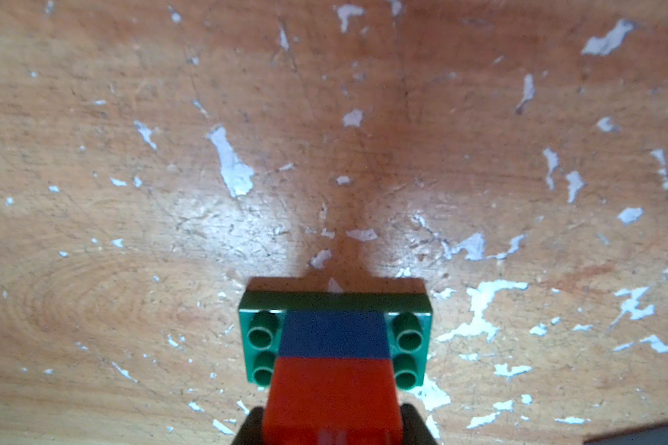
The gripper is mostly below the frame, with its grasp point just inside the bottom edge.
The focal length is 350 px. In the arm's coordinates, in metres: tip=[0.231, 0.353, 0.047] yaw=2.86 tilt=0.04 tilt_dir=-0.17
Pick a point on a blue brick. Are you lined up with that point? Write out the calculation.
Blue brick: at (333, 335)
Spot straight below the gripper: (334, 424)
Offset right in the image ~ -0.001 m
Offset up in the image ~ 0.016 m
Image right, in the arm's axes = (cos(yaw), sin(yaw)) = (cos(2.86), sin(2.86)) = (-0.961, 0.278)
Image up, in the arm's axes = (-sin(yaw), cos(yaw)) = (-0.278, -0.961)
Move = offset right * image right + offset up * image up = -0.001 * (-0.961, 0.278) + 0.016 * (-0.278, -0.961) = (-0.003, -0.016) m
Goal = tip + move = (0.231, 0.353) + (-0.003, -0.016) = (0.228, 0.337) m
Distance to move = sqrt((-0.003)**2 + (-0.016)**2) = 0.016 m
Lined up (within 0.02 m)? 0.016 < 0.02, so yes
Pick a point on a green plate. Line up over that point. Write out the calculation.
Green plate: at (260, 340)
Spot straight below the gripper: (334, 424)
Offset right in the image ~ -0.025 m
Offset up in the image ~ 0.006 m
Image right, in the arm's axes = (cos(yaw), sin(yaw)) = (cos(2.86), sin(2.86)) = (-0.961, 0.278)
Image up, in the arm's axes = (-sin(yaw), cos(yaw)) = (-0.278, -0.961)
Move = offset right * image right + offset up * image up = -0.025 * (-0.961, 0.278) + 0.006 * (-0.278, -0.961) = (0.022, -0.013) m
Goal = tip + move = (0.231, 0.353) + (0.022, -0.013) = (0.253, 0.340) m
Distance to move = sqrt(0.022**2 + (-0.013)**2) = 0.026 m
Already lined up (within 0.02 m)? 0.026 >= 0.02, so no
